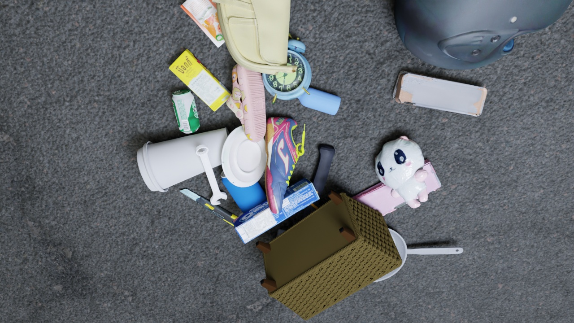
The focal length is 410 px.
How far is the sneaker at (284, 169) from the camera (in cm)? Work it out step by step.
Opposite edges: (278, 117), (278, 212)
Real size across the line of sight ≈ 23.4 cm
Apparent size = 212 − 117 = 95 px
Distance from the camera = focal length × real size ÷ apparent size = 410 × 23.4 ÷ 95 = 101.0 cm
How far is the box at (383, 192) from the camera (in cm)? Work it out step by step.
Opposite edges: (356, 200), (431, 162)
Real size across the line of sight ≈ 22.8 cm
Apparent size = √((431 − 356)² + (200 − 162)²) = 84 px
Distance from the camera = focal length × real size ÷ apparent size = 410 × 22.8 ÷ 84 = 111.3 cm
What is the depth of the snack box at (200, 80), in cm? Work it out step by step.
Opposite edges: (177, 57), (223, 104)
Real size across the line of sight ≈ 15.7 cm
Apparent size = √((223 − 177)² + (104 − 57)²) = 66 px
Distance from the camera = focal length × real size ÷ apparent size = 410 × 15.7 ÷ 66 = 97.5 cm
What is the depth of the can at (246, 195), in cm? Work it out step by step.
Opposite edges: (222, 171), (248, 210)
Real size across the line of sight ≈ 12.5 cm
Apparent size = √((248 − 222)² + (210 − 171)²) = 47 px
Distance from the camera = focal length × real size ÷ apparent size = 410 × 12.5 ÷ 47 = 109.0 cm
